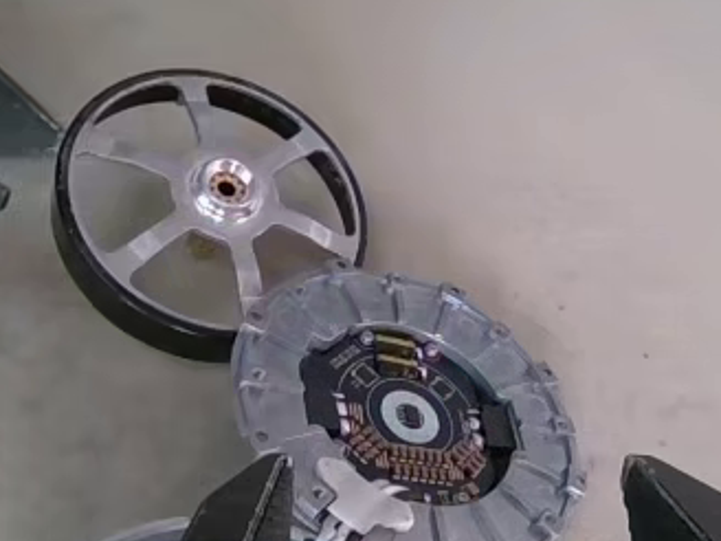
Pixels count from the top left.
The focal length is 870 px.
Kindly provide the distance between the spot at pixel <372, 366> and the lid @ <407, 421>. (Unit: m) About 0.016 m.
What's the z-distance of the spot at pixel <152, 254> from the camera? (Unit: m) About 0.223 m.
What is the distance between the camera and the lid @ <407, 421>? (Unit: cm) About 20.0 cm.
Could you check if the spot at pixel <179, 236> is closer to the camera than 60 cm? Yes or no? Yes.
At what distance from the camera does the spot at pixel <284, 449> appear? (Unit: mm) About 180 mm.
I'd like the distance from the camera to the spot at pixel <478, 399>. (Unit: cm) About 21.4 cm.
